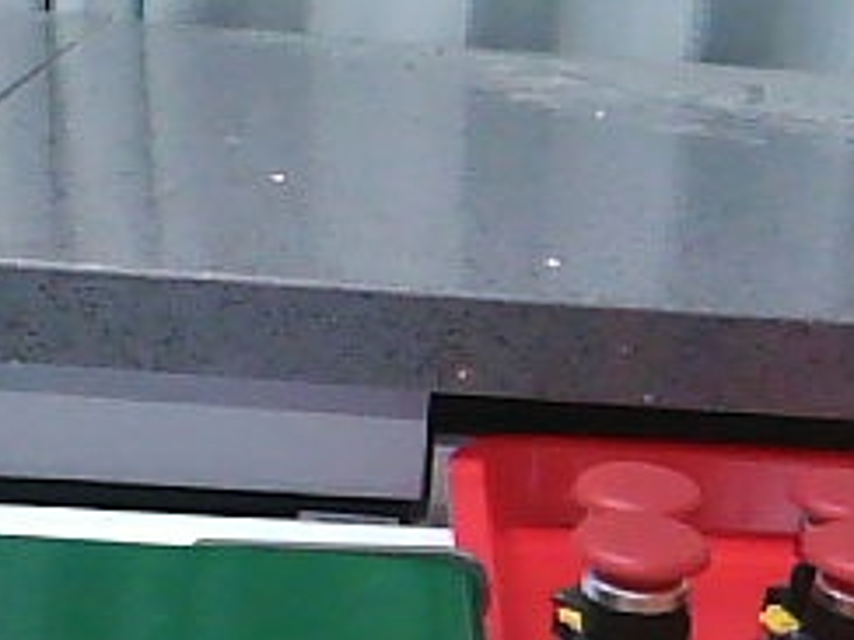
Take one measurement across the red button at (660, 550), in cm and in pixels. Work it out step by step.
True size ≈ 3.5 cm
Opposite edges: (579, 550), (708, 550)
Apparent size = 708 - 579 = 129 px
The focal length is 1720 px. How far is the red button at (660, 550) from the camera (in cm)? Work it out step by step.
Distance = focal length · true size / apparent size = 1720 · 3.5 / 129 = 46.7 cm
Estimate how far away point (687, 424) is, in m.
0.652
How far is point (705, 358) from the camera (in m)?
0.622
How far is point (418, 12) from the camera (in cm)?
121.2
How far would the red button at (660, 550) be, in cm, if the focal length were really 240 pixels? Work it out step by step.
Distance = focal length · true size / apparent size = 240 · 3.5 / 129 = 6.5 cm
